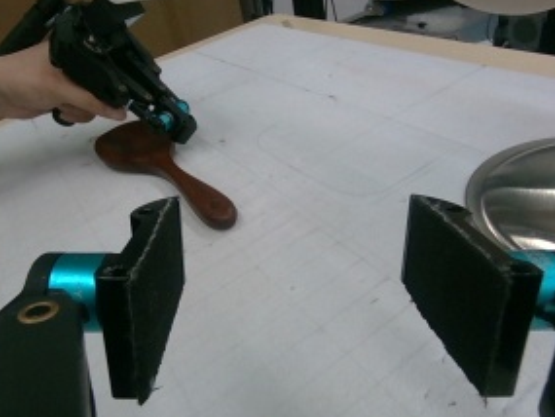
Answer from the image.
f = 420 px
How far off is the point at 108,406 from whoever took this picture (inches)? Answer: About 7.7 in.
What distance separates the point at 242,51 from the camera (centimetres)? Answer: It's about 58.7 cm away.
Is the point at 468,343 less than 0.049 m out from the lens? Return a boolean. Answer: false
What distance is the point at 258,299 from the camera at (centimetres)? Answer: It's about 23.3 cm away.
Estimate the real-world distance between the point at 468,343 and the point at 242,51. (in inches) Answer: They're about 22.4 in apart.
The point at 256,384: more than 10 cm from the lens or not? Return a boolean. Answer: true
